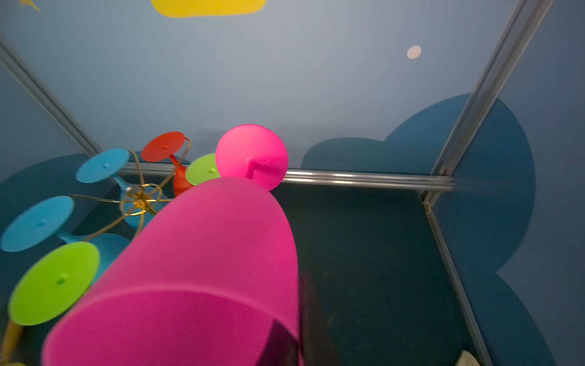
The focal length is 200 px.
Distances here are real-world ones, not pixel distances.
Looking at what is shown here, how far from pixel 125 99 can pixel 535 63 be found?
1005 mm

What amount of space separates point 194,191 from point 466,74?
566 mm

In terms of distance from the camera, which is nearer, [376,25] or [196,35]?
[376,25]

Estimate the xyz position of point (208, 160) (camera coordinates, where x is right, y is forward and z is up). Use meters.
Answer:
(-0.146, 0.351, 0.018)

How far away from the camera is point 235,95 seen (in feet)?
1.854

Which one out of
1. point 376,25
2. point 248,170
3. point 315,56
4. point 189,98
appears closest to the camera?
point 248,170

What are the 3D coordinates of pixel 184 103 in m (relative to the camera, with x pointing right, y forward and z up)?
(-0.327, 0.616, 0.190)

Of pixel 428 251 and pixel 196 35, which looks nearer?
pixel 196 35

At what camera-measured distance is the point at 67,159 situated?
686mm

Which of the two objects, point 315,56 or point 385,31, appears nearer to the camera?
point 385,31

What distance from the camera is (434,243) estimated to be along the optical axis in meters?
0.564

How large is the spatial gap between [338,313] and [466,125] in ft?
1.694

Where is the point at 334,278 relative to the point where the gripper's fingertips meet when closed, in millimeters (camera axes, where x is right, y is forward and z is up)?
(105, 434, -205)

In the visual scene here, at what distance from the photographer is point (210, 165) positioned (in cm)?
34.4

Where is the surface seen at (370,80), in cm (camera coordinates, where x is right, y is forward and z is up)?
(17.6, 47.3, 19.5)

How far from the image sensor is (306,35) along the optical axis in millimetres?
438

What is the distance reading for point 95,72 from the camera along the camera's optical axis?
601mm

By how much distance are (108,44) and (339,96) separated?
0.619m

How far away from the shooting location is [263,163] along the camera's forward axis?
172mm

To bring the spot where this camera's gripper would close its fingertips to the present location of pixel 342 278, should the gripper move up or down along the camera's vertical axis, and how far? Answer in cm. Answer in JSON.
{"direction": "down", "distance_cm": 20.3}

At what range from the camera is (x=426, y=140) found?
547mm

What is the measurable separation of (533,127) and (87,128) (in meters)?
1.269

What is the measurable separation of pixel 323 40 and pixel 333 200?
437mm

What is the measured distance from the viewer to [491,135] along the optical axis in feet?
1.491

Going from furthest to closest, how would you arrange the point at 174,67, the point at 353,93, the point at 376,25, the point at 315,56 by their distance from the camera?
1. the point at 174,67
2. the point at 353,93
3. the point at 315,56
4. the point at 376,25

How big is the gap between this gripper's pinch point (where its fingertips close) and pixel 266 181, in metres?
0.096

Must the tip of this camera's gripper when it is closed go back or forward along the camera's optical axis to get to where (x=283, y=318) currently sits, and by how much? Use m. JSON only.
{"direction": "back", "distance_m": 0.038}
